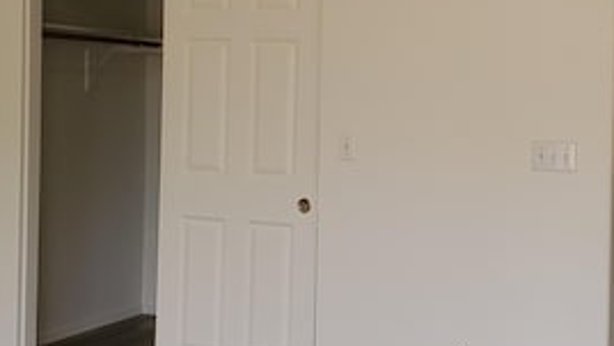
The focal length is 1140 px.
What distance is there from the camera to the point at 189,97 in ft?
16.7

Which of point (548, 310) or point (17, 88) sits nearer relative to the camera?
point (548, 310)

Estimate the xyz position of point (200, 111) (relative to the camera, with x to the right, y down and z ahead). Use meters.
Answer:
(-0.47, -0.28, 5.07)

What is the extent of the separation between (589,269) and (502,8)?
1.05 metres

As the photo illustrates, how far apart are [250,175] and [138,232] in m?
2.23

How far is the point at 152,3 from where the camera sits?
277 inches

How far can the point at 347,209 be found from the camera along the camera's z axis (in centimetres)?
467

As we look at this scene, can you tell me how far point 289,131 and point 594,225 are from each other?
4.48 feet

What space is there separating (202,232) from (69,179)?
5.22ft

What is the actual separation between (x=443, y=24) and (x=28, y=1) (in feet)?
6.76

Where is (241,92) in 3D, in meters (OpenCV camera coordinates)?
(-0.28, -0.35, 4.97)

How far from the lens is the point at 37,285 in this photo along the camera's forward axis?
5.88 metres

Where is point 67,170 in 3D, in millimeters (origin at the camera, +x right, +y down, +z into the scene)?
(-1335, -15, 6392)

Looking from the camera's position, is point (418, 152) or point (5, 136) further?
point (5, 136)

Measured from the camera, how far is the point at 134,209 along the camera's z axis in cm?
698

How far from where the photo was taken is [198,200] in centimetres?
510

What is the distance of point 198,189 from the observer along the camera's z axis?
5102 millimetres

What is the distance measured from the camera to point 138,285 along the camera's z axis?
7.07 metres

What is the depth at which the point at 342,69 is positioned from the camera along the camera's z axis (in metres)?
4.65

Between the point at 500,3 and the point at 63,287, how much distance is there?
3.24 m

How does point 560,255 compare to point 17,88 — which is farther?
point 17,88
